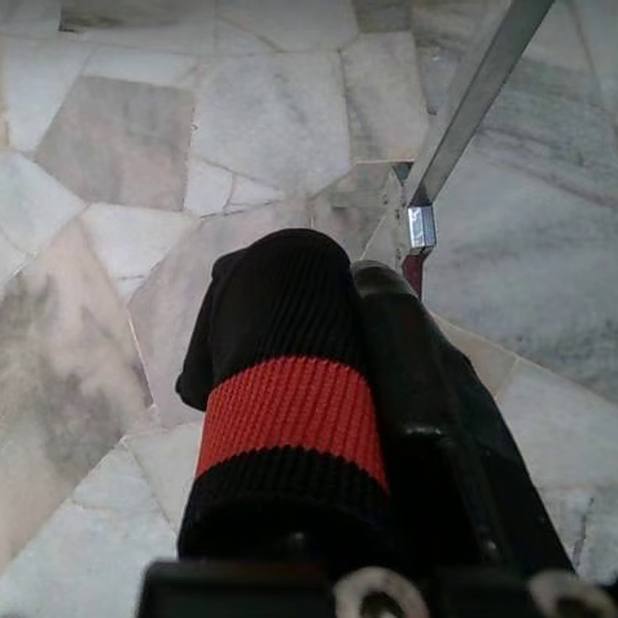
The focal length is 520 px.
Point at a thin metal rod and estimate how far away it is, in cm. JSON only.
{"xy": [485, 68], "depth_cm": 25.6}
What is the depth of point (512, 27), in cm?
23.2
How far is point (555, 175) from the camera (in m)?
0.814
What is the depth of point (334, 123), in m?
0.864
